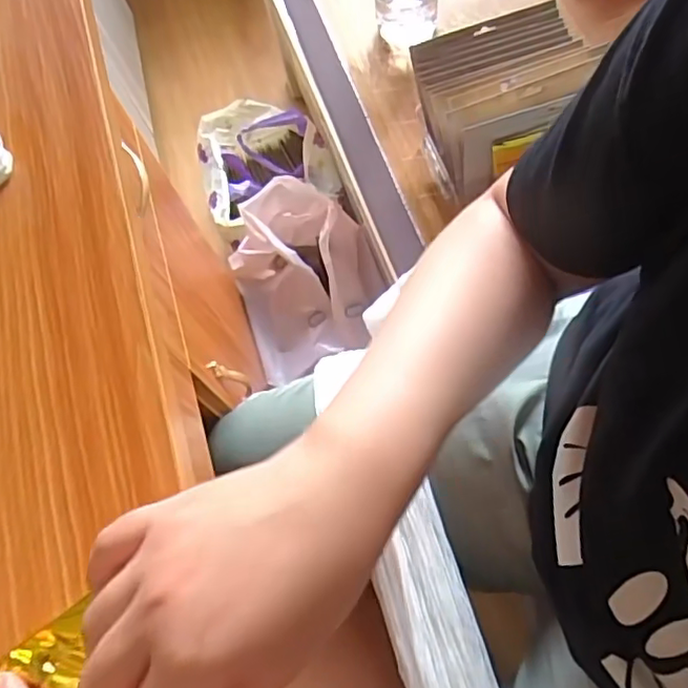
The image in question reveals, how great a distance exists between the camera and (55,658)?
0.306 m

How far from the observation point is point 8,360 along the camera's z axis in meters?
0.366

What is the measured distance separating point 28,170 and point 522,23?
55.4cm

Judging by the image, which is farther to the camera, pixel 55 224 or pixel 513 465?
pixel 513 465

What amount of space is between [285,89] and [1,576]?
4.053 feet

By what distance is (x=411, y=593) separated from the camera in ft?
1.645

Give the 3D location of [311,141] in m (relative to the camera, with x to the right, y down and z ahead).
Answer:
(-0.054, -0.356, 1.064)

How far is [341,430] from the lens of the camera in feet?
0.951

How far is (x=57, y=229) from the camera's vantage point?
15.79 inches

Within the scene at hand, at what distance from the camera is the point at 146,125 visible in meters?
1.269

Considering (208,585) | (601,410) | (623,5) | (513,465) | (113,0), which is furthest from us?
(113,0)

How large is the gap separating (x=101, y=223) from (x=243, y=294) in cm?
63.6

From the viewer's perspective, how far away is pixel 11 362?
0.365 meters

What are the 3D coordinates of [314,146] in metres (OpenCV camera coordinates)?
(-0.049, -0.346, 1.062)

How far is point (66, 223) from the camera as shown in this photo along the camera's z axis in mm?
403

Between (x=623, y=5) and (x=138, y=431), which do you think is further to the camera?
(x=623, y=5)

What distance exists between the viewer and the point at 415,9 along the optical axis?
2.693ft

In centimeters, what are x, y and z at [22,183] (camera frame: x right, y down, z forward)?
(-20.3, -10.5, 41.2)

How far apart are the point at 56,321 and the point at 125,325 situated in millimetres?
41

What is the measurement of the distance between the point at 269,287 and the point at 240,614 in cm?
74.9

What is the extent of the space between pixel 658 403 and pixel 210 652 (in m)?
0.224

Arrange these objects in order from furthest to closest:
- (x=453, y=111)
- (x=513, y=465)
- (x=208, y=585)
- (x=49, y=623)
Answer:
(x=453, y=111) → (x=513, y=465) → (x=49, y=623) → (x=208, y=585)

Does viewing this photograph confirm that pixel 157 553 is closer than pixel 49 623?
Yes
